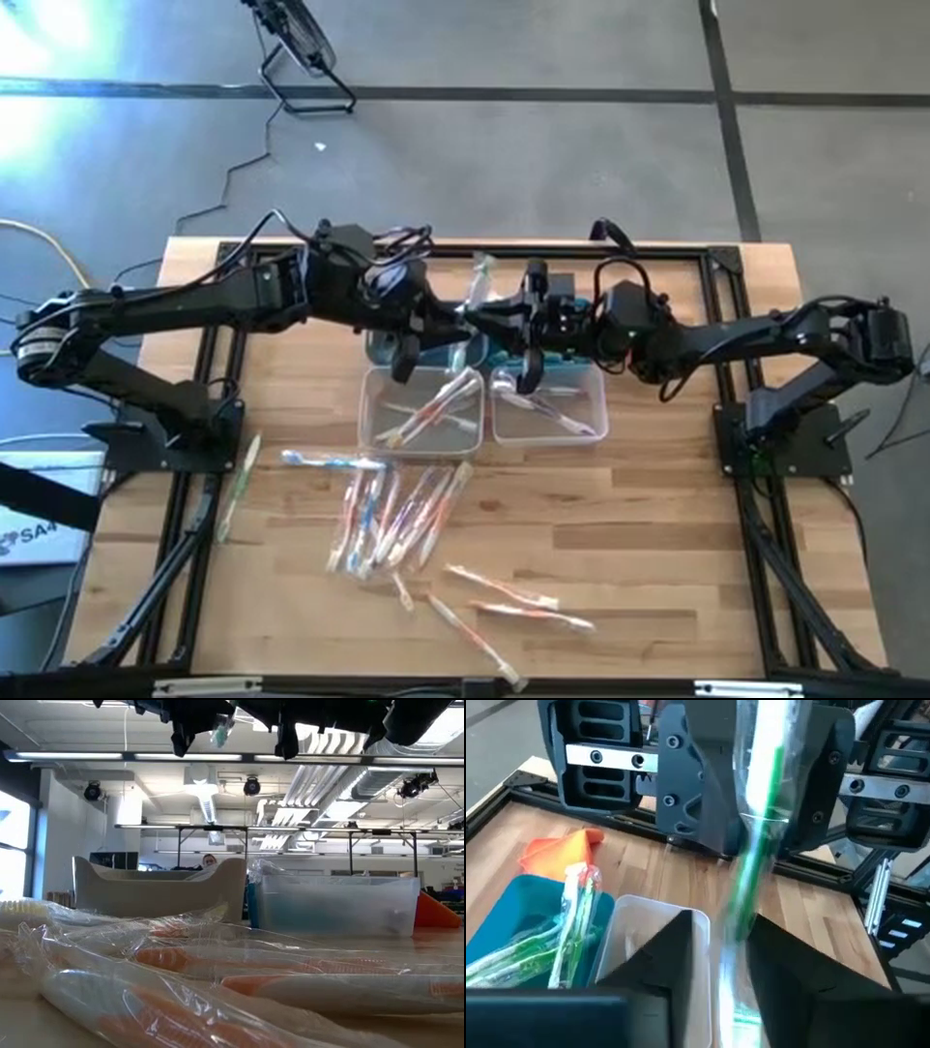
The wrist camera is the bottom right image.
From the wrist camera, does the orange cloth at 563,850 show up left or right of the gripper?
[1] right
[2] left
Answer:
[2] left
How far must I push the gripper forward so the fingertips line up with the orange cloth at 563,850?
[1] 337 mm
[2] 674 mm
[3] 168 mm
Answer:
[1] 337 mm
